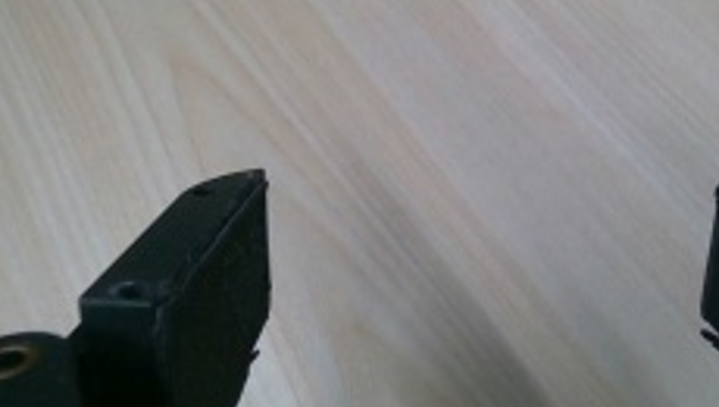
What distance is the spot at x=686, y=167 from the camera at? Use a full sentence.
=> Along the camera's viewing axis, the spot at x=686, y=167 is 14 centimeters out.
Along the viewing direction, how far away is the spot at x=554, y=61? Use a full sentence.
=> The spot at x=554, y=61 has a depth from the camera of 16 centimeters.
The spot at x=198, y=95 and the spot at x=545, y=230: which of them is farther from the lens? Use a full sentence.
=> When the spot at x=198, y=95 and the spot at x=545, y=230 are compared by camera distance, the farther is the spot at x=198, y=95.
